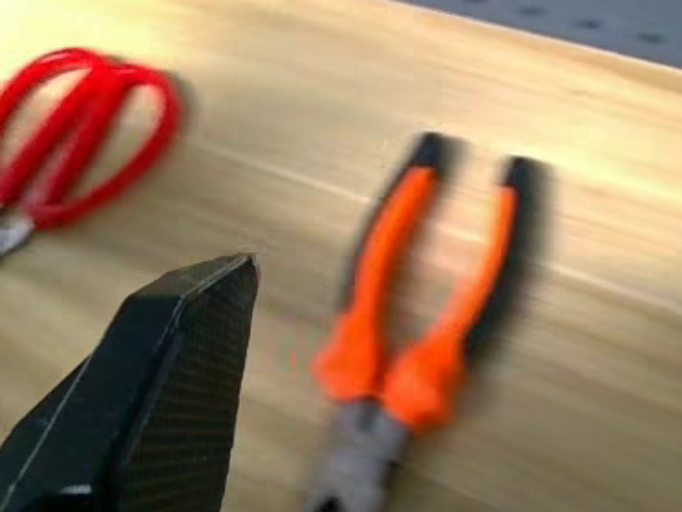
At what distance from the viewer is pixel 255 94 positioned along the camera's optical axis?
1.029 feet

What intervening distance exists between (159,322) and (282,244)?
199 millimetres

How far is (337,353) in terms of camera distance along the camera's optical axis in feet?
0.744

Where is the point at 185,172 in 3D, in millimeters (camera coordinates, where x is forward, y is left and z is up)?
(302, 63, 34)

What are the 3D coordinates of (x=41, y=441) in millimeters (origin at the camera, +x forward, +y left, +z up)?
(64, 25, -16)

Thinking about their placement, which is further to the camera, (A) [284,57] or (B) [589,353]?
(A) [284,57]

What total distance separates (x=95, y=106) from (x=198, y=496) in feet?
0.879

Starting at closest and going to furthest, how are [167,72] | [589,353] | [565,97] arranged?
1. [589,353]
2. [565,97]
3. [167,72]

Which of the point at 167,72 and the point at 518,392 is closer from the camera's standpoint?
the point at 518,392

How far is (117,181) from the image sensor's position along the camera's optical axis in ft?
0.972

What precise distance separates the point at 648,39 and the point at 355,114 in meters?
0.118

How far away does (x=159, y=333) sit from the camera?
7.4cm

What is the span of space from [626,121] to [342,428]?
155 millimetres

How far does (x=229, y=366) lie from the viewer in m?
0.091

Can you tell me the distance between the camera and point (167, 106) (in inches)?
12.14

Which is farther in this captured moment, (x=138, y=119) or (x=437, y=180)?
(x=138, y=119)

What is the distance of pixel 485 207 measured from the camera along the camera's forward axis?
0.850 ft

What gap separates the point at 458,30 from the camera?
0.304 meters

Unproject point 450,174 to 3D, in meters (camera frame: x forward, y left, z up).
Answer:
(0.269, -0.042, 0.031)

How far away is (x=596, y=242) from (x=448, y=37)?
0.378 ft

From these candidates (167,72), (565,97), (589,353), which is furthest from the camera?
(167,72)

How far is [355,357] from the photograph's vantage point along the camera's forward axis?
22.3cm

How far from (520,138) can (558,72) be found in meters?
0.036
